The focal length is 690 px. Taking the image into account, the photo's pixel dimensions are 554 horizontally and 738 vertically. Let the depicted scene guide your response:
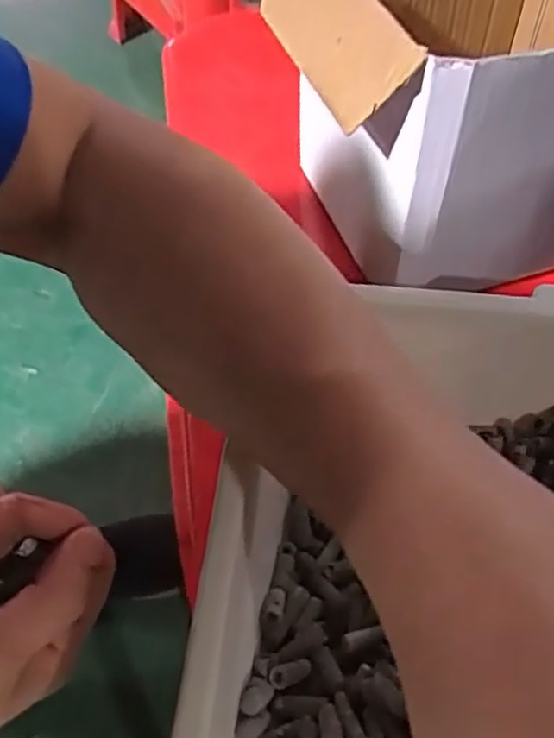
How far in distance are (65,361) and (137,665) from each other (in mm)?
427

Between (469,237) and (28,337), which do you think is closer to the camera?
(469,237)

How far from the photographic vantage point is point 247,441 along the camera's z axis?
19.1cm

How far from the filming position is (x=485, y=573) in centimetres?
12.9

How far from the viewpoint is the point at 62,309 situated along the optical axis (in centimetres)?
101.3

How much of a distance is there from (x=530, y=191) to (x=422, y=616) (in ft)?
0.71

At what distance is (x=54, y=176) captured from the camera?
0.25 meters

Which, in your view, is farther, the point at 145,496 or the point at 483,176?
the point at 145,496

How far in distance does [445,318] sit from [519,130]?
78 mm

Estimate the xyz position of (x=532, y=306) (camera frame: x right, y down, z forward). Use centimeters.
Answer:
(9.4, -2.2, 24.9)

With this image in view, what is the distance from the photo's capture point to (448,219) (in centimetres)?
29.1

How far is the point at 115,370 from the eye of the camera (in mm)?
917

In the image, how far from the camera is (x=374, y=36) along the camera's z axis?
10.49 inches

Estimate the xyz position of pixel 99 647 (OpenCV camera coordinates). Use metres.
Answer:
(-0.189, 0.298, 0.719)

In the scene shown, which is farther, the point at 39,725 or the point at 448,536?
the point at 39,725

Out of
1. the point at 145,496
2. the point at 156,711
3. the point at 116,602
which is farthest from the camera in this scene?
the point at 145,496

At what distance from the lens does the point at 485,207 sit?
29.2 cm

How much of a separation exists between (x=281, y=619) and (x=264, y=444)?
0.07 metres

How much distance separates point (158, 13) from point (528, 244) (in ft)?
3.73

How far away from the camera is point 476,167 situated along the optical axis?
0.893 ft

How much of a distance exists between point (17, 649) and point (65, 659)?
0.03m

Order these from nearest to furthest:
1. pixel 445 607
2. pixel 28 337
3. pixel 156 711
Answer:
pixel 445 607
pixel 156 711
pixel 28 337

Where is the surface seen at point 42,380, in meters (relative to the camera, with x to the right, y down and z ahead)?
(-0.308, 0.018, 0.935)
